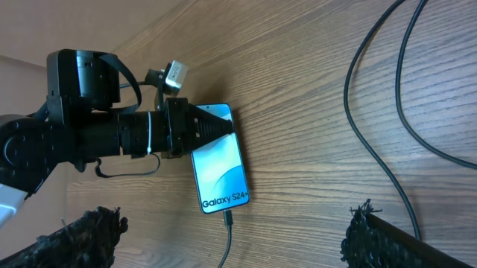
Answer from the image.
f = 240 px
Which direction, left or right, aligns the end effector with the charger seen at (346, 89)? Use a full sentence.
In this image, the charger seen at (346, 89) sits on the gripper's right.
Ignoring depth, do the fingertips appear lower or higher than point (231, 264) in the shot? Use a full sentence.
The fingertips are higher in the shot.
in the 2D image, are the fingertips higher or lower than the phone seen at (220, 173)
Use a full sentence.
In the 2D image, the fingertips appear lower than the phone seen at (220, 173).
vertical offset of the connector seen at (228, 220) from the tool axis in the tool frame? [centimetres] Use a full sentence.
For the arm to point straight at the connector seen at (228, 220), its up/down shift in the gripper's frame is 20.8 centimetres down.
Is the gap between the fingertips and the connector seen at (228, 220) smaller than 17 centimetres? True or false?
false
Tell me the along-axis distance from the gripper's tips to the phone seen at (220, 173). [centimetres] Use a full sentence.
The remaining forward travel before the fingers are even with the phone seen at (220, 173) is 22.5 centimetres.
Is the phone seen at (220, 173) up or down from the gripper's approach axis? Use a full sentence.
For pointing at the phone seen at (220, 173), the required vertical shift in the tool frame is down.
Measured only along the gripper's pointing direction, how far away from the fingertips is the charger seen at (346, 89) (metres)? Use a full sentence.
The forward offset of the charger seen at (346, 89) from the gripper's fingertips along the gripper's axis is 0.233 metres.
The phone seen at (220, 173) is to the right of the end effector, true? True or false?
false
